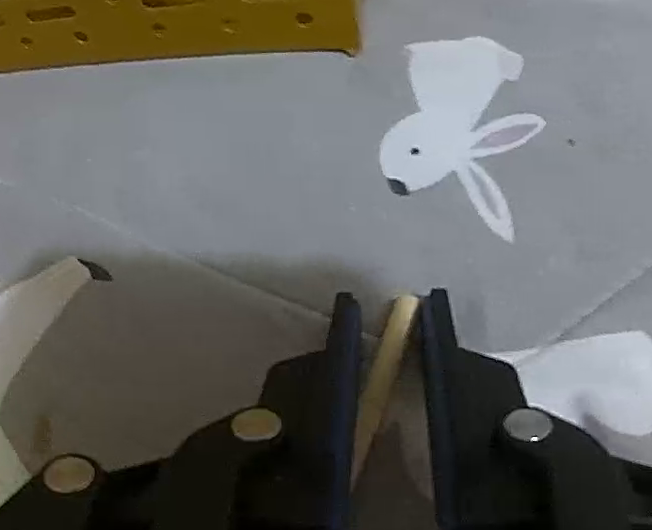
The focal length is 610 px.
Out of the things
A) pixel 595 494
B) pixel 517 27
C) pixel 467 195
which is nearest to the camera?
pixel 595 494

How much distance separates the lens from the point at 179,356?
13.5cm

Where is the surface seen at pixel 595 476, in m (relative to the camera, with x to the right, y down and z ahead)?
(0.032, 0.028, 0.068)

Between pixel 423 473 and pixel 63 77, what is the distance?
0.529 feet

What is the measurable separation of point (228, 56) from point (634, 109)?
12.0cm

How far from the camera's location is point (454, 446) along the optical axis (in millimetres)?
81

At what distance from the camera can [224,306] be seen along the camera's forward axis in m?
0.139

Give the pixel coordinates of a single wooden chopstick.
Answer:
(373, 391)

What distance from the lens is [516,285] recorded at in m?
0.131

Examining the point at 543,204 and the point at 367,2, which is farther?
the point at 367,2

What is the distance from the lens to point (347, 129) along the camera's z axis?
157 millimetres

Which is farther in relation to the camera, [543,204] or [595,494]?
[543,204]

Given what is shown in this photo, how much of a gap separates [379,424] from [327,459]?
44mm

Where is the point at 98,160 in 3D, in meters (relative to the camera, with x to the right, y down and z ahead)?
(-0.065, -0.027, 0.164)

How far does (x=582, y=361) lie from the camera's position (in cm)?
12.1

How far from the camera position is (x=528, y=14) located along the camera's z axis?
0.548ft

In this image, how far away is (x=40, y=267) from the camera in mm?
150

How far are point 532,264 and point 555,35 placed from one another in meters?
0.076
